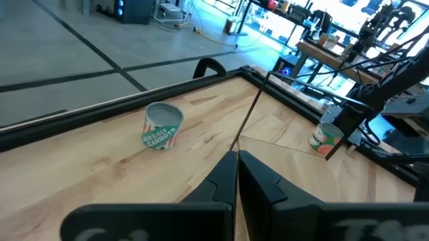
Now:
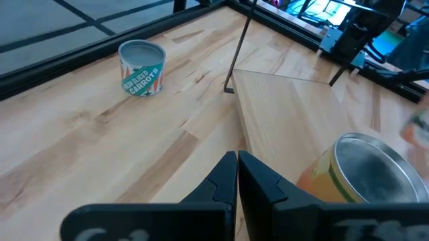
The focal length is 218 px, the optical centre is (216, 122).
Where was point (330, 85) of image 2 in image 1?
[326, 159]
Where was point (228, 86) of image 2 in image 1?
[234, 149]
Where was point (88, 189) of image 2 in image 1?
hidden
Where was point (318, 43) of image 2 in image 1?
[319, 117]
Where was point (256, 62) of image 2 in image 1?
[261, 129]
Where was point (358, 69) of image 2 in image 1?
[355, 146]
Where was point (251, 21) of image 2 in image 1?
[262, 92]
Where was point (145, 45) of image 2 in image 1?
[166, 107]
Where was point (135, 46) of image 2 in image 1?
[158, 107]
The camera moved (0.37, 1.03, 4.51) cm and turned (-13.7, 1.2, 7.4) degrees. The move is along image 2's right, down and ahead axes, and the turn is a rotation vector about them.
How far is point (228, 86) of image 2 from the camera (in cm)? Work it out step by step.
Same point in image 1: (234, 149)
Lens distortion: small
Without the rotation = (234, 149) rotated by (13.7, -1.2, -7.4) degrees = (229, 95)
Shift in y = 95 - 86 = 9 px, too small to triangulate
Depth: about 39.9 cm
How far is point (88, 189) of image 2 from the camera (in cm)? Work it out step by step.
Same point in image 1: hidden, so can't triangulate
Depth: about 22.8 cm
